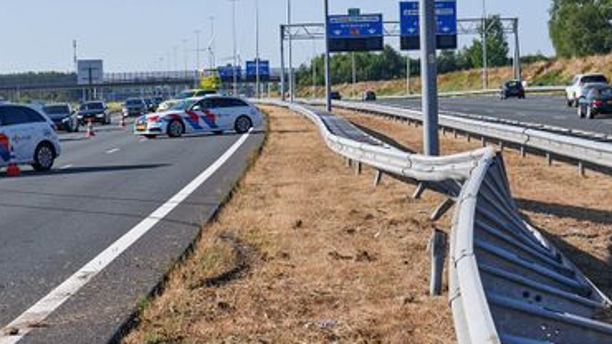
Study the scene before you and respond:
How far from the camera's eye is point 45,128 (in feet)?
102

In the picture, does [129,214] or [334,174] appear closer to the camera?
[129,214]

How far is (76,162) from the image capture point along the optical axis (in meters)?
34.2

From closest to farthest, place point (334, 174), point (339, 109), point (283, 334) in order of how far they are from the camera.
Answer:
point (283, 334)
point (334, 174)
point (339, 109)

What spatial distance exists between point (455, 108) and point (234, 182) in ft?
151

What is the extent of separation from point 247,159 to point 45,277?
1937 cm

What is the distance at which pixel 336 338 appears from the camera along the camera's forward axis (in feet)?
29.3

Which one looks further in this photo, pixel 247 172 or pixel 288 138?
pixel 288 138

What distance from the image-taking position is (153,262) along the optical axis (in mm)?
13242

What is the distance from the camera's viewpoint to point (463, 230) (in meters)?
7.34

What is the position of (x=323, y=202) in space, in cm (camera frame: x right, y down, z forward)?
(23, 40, 1882)

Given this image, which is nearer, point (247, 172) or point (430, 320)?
point (430, 320)

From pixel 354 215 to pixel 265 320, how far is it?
7.20 m

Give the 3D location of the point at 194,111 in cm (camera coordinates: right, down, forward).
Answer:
(-392, -213, 4995)

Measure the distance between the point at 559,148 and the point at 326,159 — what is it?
9753 millimetres

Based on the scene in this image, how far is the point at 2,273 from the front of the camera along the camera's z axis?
12.7 m

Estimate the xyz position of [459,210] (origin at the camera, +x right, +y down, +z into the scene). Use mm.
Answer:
(865, 220, 8192)

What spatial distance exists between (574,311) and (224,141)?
117 feet

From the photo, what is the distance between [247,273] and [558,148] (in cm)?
969

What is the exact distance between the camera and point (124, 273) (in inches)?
490

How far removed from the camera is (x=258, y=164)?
96.1 ft

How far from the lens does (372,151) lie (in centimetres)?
1971

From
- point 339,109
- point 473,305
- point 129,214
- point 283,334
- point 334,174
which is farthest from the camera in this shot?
point 339,109
